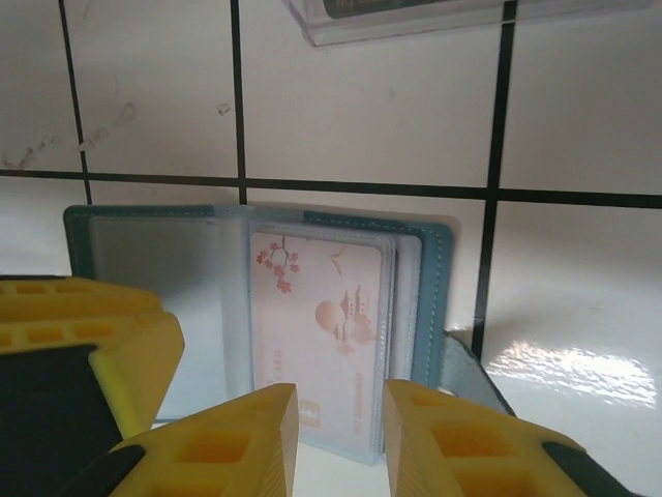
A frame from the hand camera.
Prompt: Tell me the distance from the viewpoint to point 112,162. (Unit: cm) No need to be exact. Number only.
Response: 20

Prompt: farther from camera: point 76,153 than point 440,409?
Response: yes

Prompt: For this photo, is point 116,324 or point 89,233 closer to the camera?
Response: point 116,324

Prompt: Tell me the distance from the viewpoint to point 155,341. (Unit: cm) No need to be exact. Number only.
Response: 13

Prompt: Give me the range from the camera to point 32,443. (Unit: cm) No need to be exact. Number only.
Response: 10

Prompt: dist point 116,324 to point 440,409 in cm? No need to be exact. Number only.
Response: 10

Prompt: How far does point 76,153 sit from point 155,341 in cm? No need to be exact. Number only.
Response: 14

